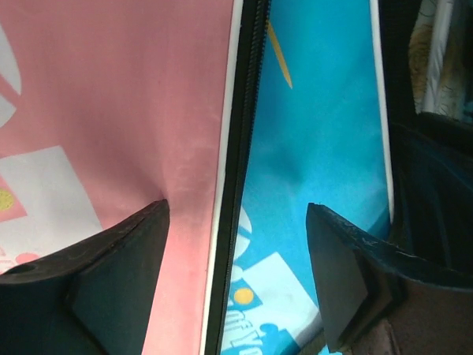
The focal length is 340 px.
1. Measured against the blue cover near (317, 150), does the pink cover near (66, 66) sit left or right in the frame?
left
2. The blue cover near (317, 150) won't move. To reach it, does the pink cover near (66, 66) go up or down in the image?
down
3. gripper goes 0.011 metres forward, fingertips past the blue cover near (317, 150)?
no
